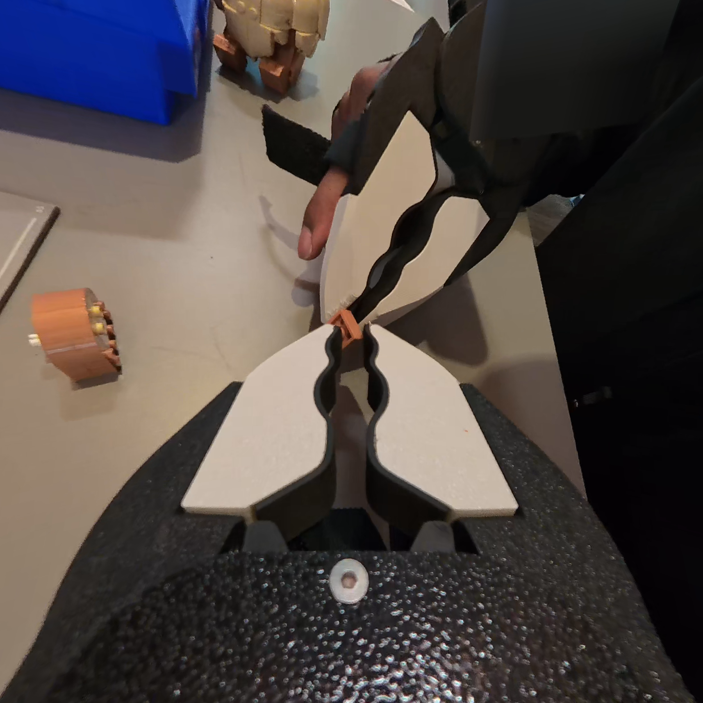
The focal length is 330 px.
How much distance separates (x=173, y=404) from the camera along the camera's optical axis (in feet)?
0.496

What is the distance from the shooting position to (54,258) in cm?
16.1

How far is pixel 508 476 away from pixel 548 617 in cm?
2.6

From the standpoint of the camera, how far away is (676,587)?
0.166 metres

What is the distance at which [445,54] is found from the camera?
5.14 inches

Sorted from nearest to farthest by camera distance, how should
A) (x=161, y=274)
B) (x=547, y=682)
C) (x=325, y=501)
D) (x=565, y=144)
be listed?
(x=547, y=682) → (x=325, y=501) → (x=161, y=274) → (x=565, y=144)

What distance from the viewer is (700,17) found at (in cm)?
20.9

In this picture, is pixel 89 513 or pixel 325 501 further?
pixel 89 513

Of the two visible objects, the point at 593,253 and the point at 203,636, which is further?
the point at 593,253

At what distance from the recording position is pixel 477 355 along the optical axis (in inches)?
8.79

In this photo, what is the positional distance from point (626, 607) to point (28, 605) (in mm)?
170

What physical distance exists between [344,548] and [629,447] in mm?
179

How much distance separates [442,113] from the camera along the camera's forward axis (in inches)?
5.66

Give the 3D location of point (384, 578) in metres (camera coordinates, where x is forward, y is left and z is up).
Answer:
(0.049, -0.005, -0.034)

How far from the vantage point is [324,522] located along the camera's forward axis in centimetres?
15.1

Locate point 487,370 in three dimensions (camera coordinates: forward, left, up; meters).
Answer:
(0.220, -0.091, -0.013)

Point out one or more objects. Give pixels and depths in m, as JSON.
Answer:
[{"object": "table", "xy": [165, 388], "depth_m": 0.153}, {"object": "blue plastic bin", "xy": [70, 35], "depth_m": 0.168}]

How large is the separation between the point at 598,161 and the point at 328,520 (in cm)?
36.8
